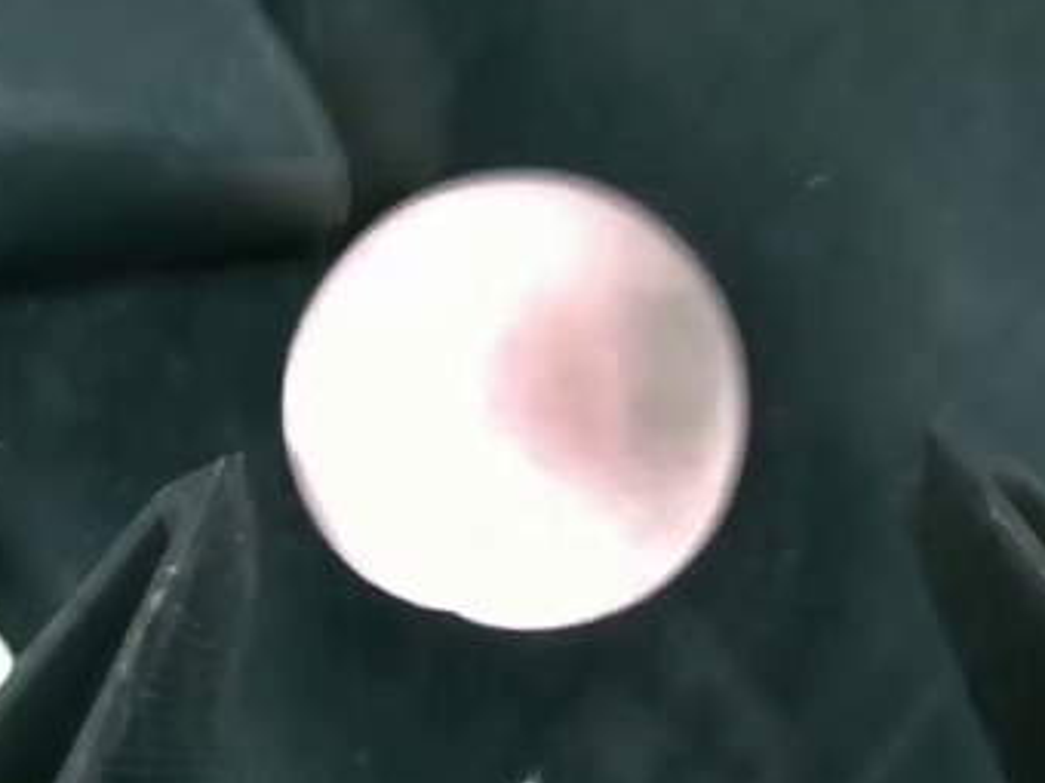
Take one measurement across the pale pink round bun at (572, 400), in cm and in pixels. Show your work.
Physical size ~ 6.4 cm
Edges: (284, 400), (745, 400)
Size in pixels = 745 - 284 = 461 px
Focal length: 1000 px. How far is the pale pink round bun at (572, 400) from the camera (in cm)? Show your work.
Distance = focal length * physical size / size in pixels = 1000 * 6.4 / 461 = 13.9 cm
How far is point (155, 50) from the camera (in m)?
0.115
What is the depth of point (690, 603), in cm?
19.0
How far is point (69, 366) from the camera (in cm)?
14.6
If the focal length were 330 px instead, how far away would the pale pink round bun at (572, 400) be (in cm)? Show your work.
Distance = focal length * physical size / size in pixels = 330 * 6.4 / 461 = 4.6 cm
